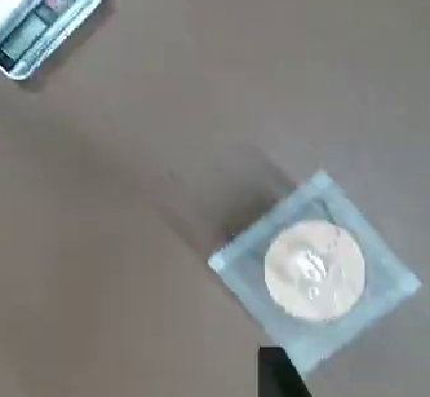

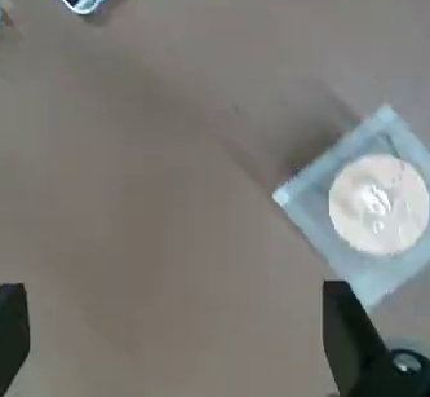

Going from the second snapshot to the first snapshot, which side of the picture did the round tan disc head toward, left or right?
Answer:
Left.
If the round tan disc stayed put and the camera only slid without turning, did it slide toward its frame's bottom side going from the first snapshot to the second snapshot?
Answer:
Yes.
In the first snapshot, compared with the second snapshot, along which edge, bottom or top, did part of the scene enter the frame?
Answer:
Top.
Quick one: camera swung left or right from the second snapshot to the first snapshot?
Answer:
Right.
